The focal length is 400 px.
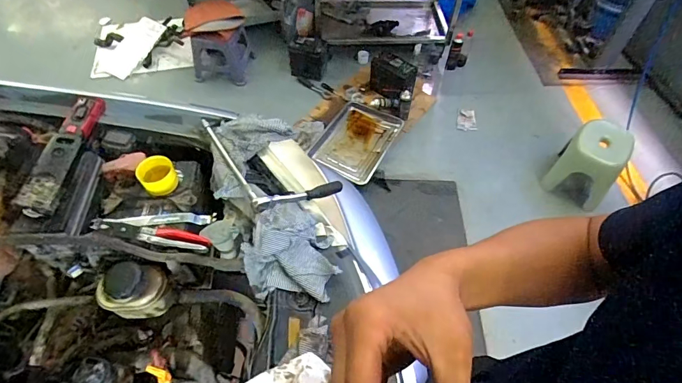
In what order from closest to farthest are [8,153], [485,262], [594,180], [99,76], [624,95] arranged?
[485,262]
[8,153]
[594,180]
[624,95]
[99,76]

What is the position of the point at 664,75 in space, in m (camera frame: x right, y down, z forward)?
(1.332, -0.478, 1.630)

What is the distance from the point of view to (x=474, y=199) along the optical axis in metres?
1.842

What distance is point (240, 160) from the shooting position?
0.856 m

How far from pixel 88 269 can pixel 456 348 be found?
0.813m

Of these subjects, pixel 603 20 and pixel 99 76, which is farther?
pixel 99 76

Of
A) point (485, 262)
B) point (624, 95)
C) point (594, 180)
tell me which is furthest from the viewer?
point (624, 95)

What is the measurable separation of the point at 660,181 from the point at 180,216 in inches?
75.48

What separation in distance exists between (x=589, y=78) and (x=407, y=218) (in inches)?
49.89

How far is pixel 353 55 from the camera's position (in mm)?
2211

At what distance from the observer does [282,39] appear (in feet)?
7.484

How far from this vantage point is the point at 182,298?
780 millimetres

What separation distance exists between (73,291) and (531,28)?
7.694 ft

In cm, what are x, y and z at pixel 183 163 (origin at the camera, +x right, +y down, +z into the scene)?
(-33.9, -6.1, 86.0)

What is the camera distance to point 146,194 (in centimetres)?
82.2

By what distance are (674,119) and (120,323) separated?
216.2 cm

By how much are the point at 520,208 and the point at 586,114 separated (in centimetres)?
63.0

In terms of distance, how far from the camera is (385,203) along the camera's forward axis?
5.811 ft

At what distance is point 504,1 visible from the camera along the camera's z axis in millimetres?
2137

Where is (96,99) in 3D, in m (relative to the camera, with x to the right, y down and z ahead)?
(-0.536, -0.202, 0.875)

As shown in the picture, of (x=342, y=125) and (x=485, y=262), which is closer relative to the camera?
(x=485, y=262)

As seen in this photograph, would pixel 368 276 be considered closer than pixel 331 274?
No

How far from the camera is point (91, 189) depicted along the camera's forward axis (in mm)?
832
